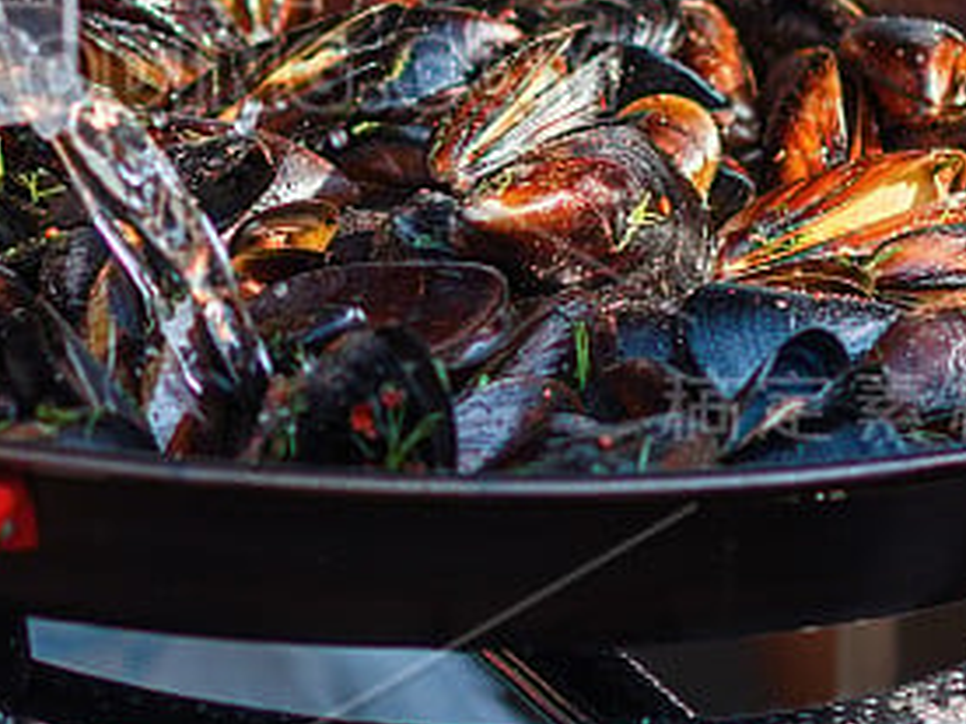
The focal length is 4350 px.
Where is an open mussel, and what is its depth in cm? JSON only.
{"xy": [589, 215], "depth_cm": 92.6}
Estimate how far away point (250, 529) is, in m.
0.79
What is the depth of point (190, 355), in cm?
85.2
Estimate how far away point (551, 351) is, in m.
0.87
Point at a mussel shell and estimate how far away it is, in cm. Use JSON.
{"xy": [393, 302], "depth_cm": 89.0}
